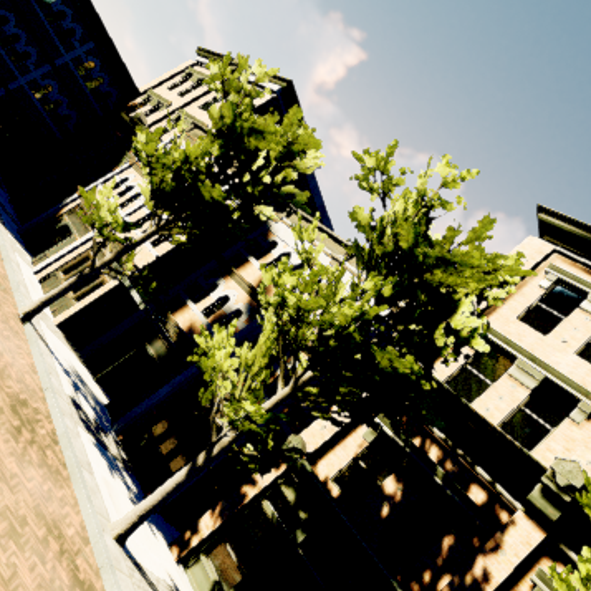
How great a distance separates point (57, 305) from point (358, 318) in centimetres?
1358

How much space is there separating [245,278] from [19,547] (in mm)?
12726

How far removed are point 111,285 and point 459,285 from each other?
12.7m

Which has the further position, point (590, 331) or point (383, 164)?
point (590, 331)

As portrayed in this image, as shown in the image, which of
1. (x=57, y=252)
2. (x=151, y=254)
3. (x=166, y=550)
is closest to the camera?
(x=166, y=550)

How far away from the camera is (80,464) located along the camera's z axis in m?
11.7

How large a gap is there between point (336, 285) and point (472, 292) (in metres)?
3.47

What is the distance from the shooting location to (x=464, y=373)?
49.7ft

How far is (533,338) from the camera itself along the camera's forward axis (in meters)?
15.1

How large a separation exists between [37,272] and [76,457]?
38.0 feet

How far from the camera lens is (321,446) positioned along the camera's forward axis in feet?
48.6

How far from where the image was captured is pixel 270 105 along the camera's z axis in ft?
87.4

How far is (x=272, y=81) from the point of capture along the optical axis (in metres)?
27.3

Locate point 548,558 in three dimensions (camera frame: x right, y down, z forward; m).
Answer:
(5.29, 5.43, 11.77)

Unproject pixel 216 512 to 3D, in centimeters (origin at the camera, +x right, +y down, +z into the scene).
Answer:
(-206, 552, 1431)

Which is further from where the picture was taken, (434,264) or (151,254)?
(151,254)

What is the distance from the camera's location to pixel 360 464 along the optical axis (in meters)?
14.5

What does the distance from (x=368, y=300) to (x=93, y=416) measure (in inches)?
357

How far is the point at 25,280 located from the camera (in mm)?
18545

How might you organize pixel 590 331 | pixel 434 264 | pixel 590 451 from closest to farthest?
pixel 434 264
pixel 590 451
pixel 590 331

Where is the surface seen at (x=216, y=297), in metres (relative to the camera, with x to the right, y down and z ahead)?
(-2.89, -0.02, 19.29)

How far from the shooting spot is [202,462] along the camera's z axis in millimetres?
11349

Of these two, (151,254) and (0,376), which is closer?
(0,376)
